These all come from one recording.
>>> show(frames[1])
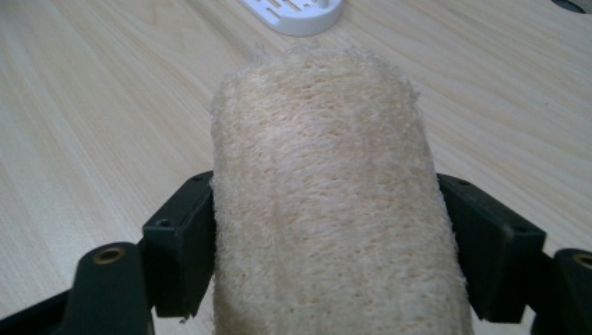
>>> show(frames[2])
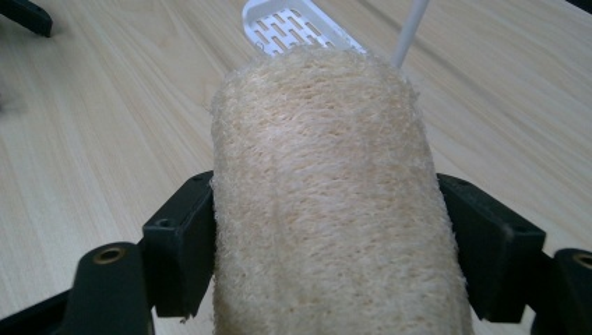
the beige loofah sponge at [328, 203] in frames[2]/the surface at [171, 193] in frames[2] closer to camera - The beige loofah sponge at [328, 203] in frames[2].
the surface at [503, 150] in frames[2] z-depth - 22.4cm.
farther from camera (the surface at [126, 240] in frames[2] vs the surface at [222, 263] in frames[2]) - The surface at [126, 240] in frames[2].
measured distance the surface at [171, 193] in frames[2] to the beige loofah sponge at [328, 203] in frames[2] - 16.2cm.
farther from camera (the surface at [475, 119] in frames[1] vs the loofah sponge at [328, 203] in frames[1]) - The surface at [475, 119] in frames[1].
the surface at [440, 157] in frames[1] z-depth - 18.6cm.
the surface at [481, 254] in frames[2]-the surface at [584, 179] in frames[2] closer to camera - The surface at [481, 254] in frames[2].
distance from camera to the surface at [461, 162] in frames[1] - 18.4cm.
